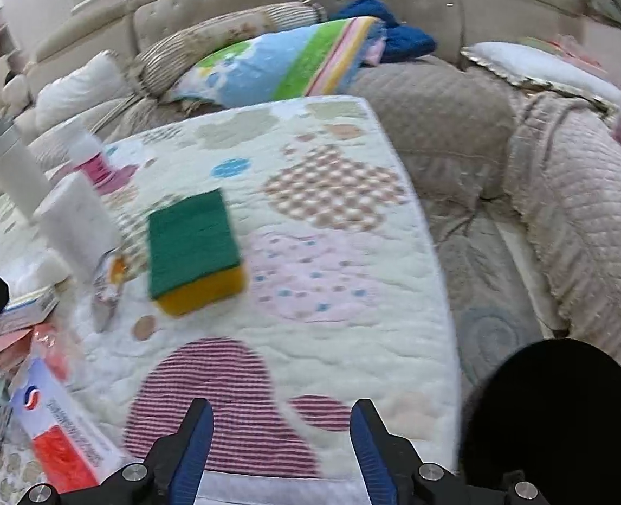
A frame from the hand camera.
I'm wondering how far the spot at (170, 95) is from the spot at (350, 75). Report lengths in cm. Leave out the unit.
53.9
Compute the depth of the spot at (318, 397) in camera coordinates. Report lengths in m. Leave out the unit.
0.168
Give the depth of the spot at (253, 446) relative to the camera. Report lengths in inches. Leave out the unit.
5.9
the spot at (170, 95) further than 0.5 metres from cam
yes
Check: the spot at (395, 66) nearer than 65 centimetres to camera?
no
